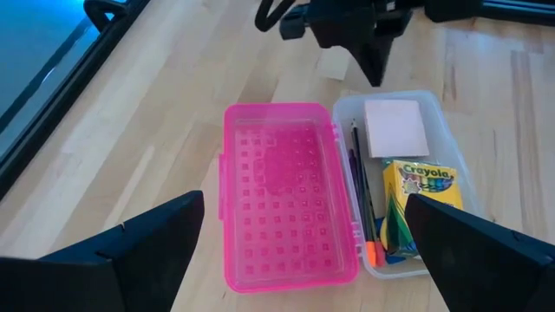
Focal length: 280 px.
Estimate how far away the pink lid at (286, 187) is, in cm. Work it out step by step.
Real span ≈ 22.2 cm
Edges: (279, 103), (295, 288)
Span in the image = sqrt((295 - 279)^2 + (288 - 103)^2) = 186 px
Distance = focal length * real span / span in the image = 280 * 22.2 / 186 = 33.4 cm
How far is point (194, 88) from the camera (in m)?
0.422
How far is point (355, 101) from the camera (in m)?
0.366
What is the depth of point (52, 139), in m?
0.393
